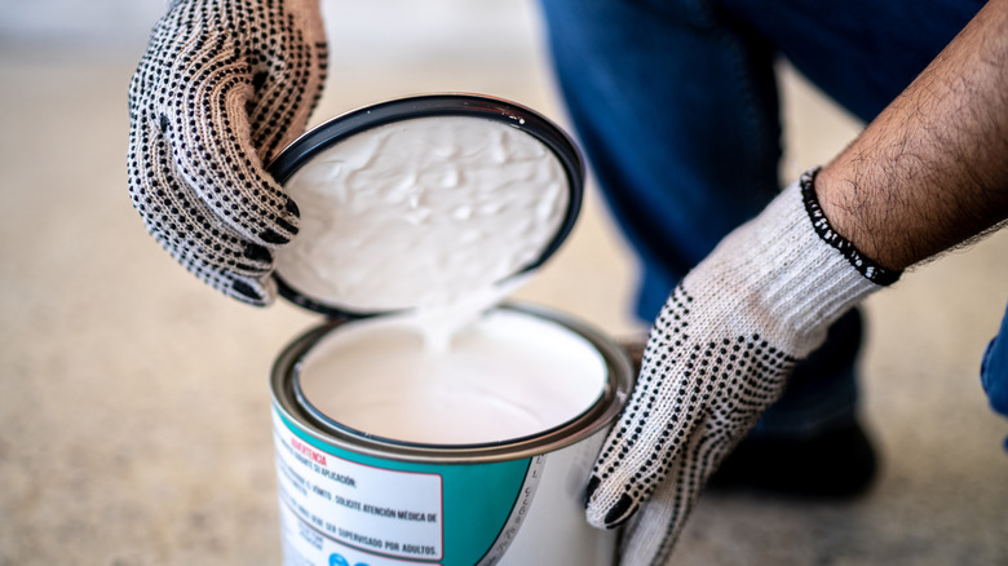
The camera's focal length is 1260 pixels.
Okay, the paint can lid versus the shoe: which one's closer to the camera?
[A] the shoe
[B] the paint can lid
B
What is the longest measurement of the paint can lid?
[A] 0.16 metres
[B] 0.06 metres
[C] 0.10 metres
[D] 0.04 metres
A
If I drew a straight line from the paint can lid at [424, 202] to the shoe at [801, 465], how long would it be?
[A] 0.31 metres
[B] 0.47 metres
A
